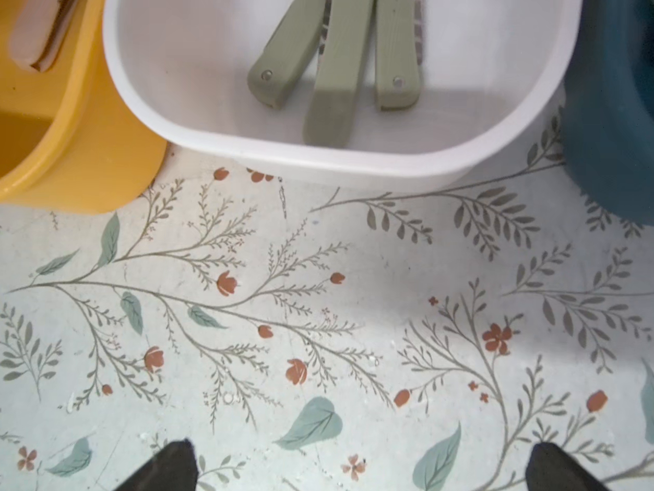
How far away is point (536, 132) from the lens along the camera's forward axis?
0.164m

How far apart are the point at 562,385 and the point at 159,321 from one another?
0.663 feet

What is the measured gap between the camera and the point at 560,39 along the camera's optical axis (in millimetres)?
102

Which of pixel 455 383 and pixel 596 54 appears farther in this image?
pixel 455 383

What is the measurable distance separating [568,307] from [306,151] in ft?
0.436

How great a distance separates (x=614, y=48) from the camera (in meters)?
0.097

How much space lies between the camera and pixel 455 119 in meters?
0.171

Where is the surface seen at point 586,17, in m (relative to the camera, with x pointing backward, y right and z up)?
(-0.110, 0.085, 0.069)

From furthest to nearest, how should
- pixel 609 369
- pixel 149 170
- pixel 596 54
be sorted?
1. pixel 149 170
2. pixel 609 369
3. pixel 596 54

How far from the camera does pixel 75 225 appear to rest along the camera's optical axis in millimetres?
217

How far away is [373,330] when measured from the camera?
169mm

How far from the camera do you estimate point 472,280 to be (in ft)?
0.528

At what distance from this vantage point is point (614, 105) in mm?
98

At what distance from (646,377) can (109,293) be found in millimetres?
269

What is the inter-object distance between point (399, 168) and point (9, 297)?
23.9 centimetres

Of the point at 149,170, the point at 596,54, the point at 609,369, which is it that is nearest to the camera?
the point at 596,54

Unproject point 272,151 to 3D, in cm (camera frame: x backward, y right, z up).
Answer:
(-12.0, -1.7, 2.9)

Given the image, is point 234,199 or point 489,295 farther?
point 234,199

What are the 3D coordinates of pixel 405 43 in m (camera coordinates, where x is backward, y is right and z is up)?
(-0.175, 0.039, 0.093)

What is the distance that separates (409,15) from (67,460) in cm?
28.0

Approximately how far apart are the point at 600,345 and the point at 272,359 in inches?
6.07

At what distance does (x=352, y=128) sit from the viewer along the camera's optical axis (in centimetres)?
18.2

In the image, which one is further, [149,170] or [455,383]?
[149,170]
